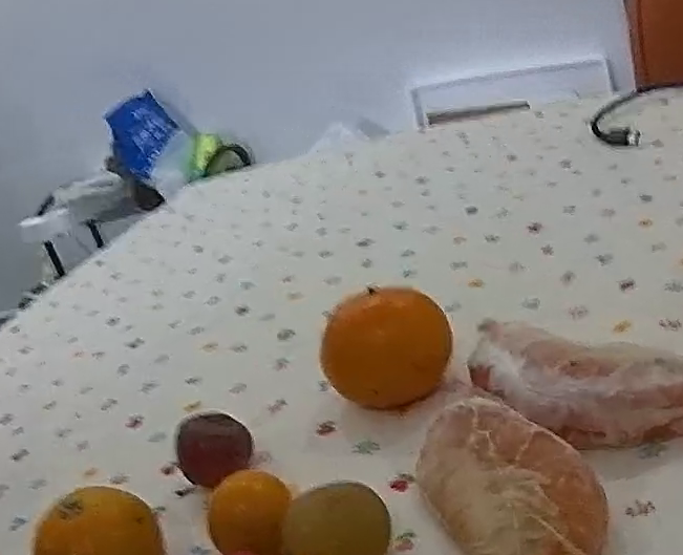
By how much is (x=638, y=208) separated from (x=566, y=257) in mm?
53

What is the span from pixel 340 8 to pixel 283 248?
1.50 meters

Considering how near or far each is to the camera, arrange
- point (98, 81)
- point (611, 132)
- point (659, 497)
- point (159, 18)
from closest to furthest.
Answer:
point (659, 497) < point (611, 132) < point (159, 18) < point (98, 81)

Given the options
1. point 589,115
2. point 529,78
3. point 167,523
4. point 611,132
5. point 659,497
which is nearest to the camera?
point 659,497

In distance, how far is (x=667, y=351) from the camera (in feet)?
0.77

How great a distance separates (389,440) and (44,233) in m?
2.01

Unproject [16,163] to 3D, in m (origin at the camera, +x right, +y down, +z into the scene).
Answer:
(-1.030, -0.398, 2.357)

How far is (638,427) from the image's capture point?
0.644ft

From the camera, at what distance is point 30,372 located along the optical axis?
0.39 metres

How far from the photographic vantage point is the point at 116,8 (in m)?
1.99

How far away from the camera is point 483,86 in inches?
68.43

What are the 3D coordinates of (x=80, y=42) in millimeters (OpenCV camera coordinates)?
(-723, -688, 2074)

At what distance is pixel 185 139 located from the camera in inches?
78.98

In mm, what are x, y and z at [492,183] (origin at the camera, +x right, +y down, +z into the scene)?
(84, -54, 432)

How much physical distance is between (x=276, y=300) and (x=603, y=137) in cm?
22.6

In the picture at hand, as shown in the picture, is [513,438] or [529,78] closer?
[513,438]

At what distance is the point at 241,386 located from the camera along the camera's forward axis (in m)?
0.30

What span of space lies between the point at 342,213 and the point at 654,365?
27.5 cm

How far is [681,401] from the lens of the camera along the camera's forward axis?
194 mm

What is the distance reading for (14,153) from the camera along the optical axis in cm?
234.5

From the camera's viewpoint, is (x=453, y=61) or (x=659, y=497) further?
(x=453, y=61)

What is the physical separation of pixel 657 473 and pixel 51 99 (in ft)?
7.53

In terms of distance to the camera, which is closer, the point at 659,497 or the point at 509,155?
the point at 659,497
